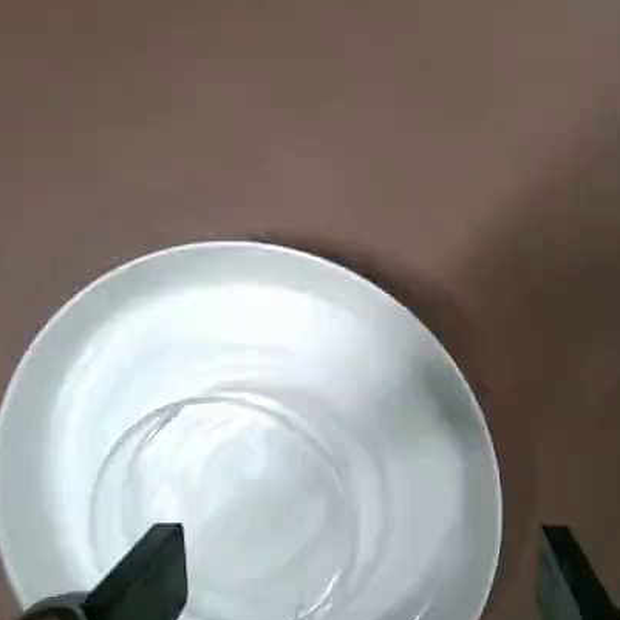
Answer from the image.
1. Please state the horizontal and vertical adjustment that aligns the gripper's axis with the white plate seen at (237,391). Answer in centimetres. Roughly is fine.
5 centimetres to the left, then 2 centimetres up
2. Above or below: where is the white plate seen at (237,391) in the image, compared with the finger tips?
above
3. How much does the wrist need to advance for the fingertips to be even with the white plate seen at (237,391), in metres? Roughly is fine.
approximately 0.07 metres
